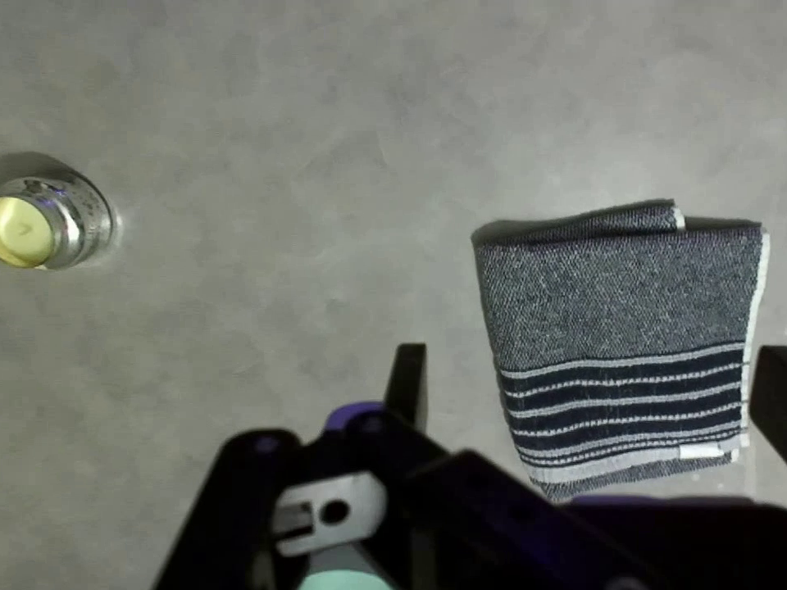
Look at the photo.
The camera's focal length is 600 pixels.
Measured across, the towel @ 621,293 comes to 9.2in.
